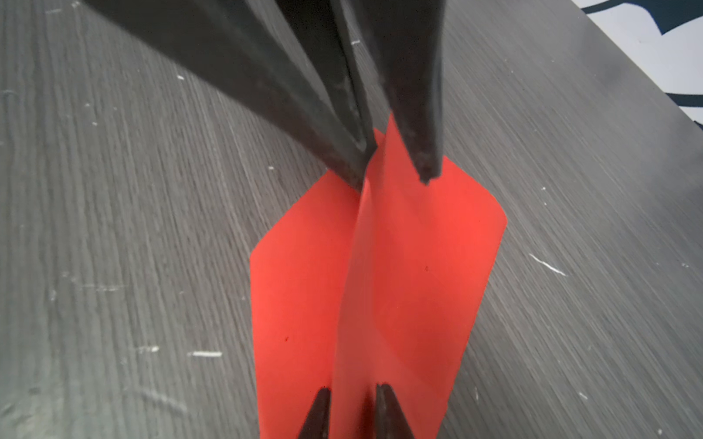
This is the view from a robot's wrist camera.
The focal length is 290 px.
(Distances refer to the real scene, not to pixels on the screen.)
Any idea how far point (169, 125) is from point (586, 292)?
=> about 23.2 cm
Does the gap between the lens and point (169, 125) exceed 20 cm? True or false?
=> false
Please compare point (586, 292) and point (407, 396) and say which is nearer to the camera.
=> point (407, 396)
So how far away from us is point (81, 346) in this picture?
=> about 9.4 cm
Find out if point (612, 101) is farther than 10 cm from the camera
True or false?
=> true
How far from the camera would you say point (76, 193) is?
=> about 11.7 cm
